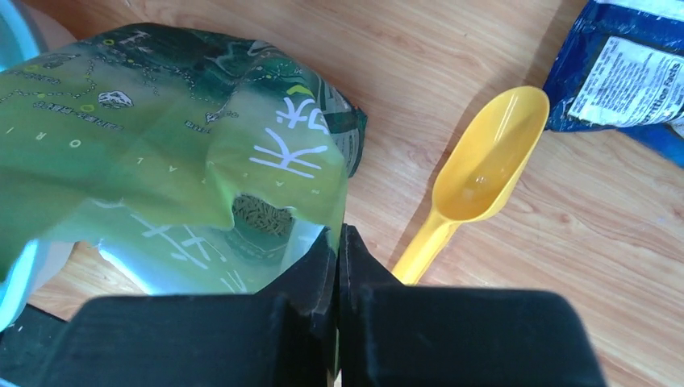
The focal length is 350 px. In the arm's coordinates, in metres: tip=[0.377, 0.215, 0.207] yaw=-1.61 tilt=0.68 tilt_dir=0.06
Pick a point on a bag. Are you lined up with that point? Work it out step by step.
Bag: at (614, 88)
Going straight down, the gripper lands at: (350, 172)
Error right in the image ~ 0.191 m
Error up in the image ~ 0.068 m
Image right, in the arm's axes = (cos(yaw), sin(yaw)) = (cos(-1.61), sin(-1.61)) = (-0.039, -0.999)
Image up, in the arm's axes = (-sin(yaw), cos(yaw)) = (0.999, -0.039)
Move = error right * image right + error up * image up = 0.191 * (-0.039, -0.999) + 0.068 * (0.999, -0.039) = (0.060, -0.193) m
Target = tip + move = (0.377, 0.215) + (0.060, -0.193) = (0.437, 0.022) m
Length of the move = sqrt(0.060**2 + (-0.193)**2) = 0.202 m
Lined up (within 0.02 m)? 0.202 >= 0.02, so no
